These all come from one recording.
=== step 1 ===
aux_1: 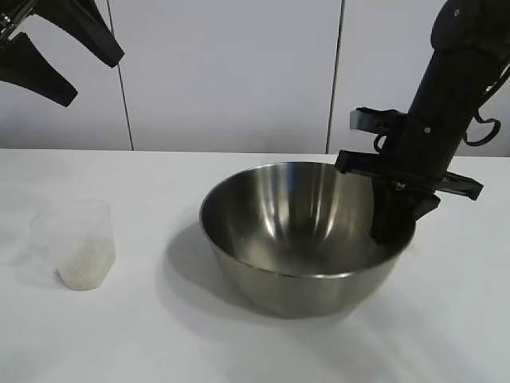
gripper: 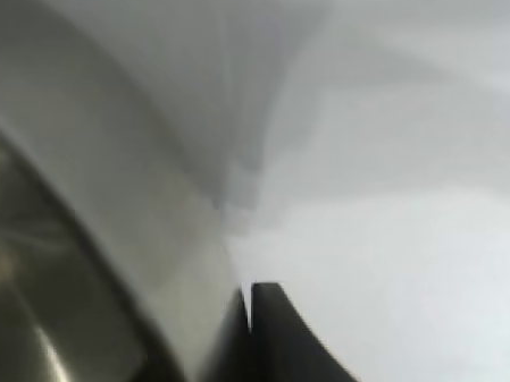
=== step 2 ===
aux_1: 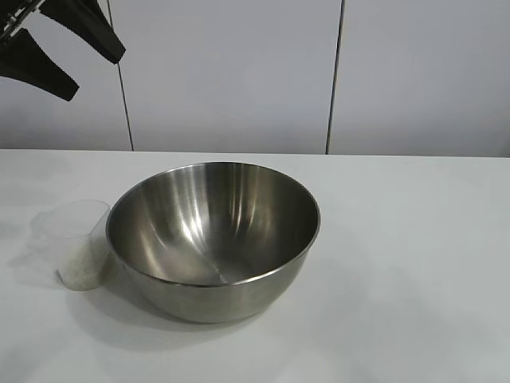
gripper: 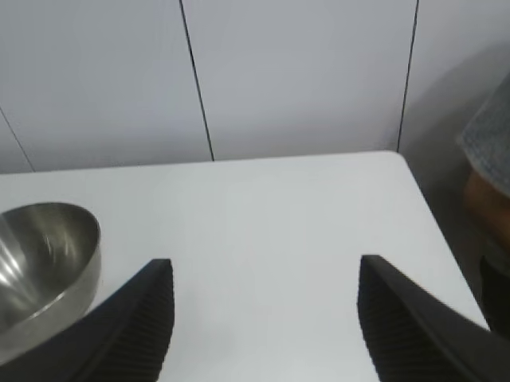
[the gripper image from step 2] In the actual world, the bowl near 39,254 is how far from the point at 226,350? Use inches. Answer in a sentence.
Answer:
As the crow flies, the bowl near 39,254 to the point at 226,350 is 9.0 inches.
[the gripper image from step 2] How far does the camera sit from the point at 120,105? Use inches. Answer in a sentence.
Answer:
From the lens, the point at 120,105 is about 24.4 inches away.
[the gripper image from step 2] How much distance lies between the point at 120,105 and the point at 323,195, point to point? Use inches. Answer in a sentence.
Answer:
The distance separating the point at 120,105 and the point at 323,195 is roughly 13.3 inches.
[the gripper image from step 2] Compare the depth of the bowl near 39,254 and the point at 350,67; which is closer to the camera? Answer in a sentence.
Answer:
Weighing the bowl near 39,254 against the point at 350,67 for camera distance, the nearer is the bowl near 39,254.
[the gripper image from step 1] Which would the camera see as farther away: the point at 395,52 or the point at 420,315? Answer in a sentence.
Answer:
Measured from the camera, the farther of the point at 395,52 and the point at 420,315 is the point at 420,315.
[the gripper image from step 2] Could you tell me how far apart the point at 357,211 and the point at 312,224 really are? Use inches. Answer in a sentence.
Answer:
The 3D distance between the point at 357,211 and the point at 312,224 comes to 2.3 inches.
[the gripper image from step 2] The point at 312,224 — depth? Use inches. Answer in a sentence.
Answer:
The range from the camera to the point at 312,224 is 18.8 inches.
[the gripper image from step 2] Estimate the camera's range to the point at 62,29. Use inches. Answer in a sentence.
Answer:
The picture puts the point at 62,29 at a depth of 21.7 inches.
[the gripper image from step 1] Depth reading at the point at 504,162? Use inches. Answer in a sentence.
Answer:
The distance from the camera to the point at 504,162 is 6.9 inches.
